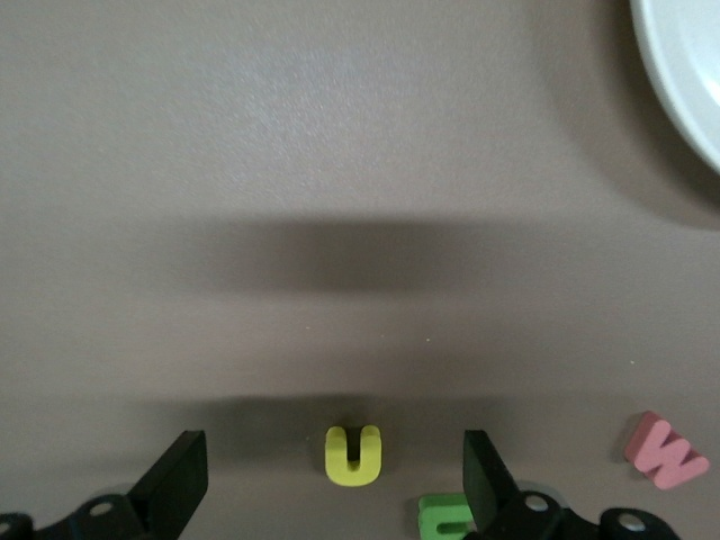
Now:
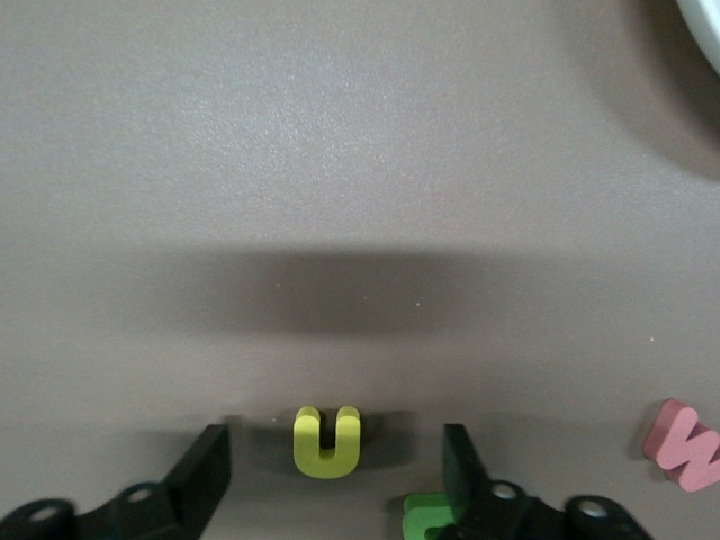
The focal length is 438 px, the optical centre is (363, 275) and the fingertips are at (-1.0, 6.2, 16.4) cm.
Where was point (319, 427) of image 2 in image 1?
[346, 444]
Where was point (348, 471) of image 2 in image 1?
[372, 479]
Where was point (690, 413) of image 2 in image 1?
[664, 424]
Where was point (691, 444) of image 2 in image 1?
[665, 450]
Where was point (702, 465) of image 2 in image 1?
[674, 467]
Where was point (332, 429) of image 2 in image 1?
[357, 444]
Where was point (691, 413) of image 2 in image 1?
[665, 424]
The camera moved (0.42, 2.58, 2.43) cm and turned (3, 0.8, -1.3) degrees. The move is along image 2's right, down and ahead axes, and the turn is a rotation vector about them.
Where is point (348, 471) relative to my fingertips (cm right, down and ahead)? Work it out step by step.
In image 1: (372, 479)
Lens distortion: small
Corrected for the turn = (372, 479) rotated by (-3, -0.8, 1.3) degrees = (361, 508)
Parallax in y = 508 - 471 = 37 px
Pixels from centre = 508 - 275 = 233 px
Depth = (focal length * move down - pixels from centre * move ahead) / parallax = (438 * 2.58 - 233 * 2.43) / 37 = (1130.04 - 566.19) / 37 = 563.85 / 37 = 15.2 cm
Right of the camera = (x - centre x) * depth / focal length = (348 - 363) * 15.2 / 438 = -0.5 cm
Down from the camera = (y - centre y) * depth / focal length = (471 - 275) * 15.2 / 438 = 6.8 cm
Offset = (right, down, depth) - fingertips = (-0.5, 6.8, 15.2) - (-1.0, 6.2, 16.4) = (0.5, 0.6, -1.2) cm
Between the fingers? yes
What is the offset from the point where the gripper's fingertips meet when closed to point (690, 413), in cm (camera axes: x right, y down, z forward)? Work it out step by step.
In image 1: (664, 424)
Lens distortion: small
Corrected for the turn = (664, 424) rotated by (-3, -0.8, 1.3) degrees = (657, 455)
Parallax in y = 455 - 413 = 42 px
Pixels from centre = 455 - 275 = 180 px
Depth = (focal length * move down - pixels from centre * move ahead) / parallax = (438 * 2.58 - 180 * 2.43) / 42 = (1130.04 - 437.4) / 42 = 692.64 / 42 = 16.5 cm
Right of the camera: about 12.5 cm
Down from the camera: about 5.3 cm
Offset = (right, down, depth) - fingertips = (12.5, 5.3, 16.5) - (-1.0, 6.2, 16.4) = (13.5, -0.9, 0.1) cm
Between the fingers? no
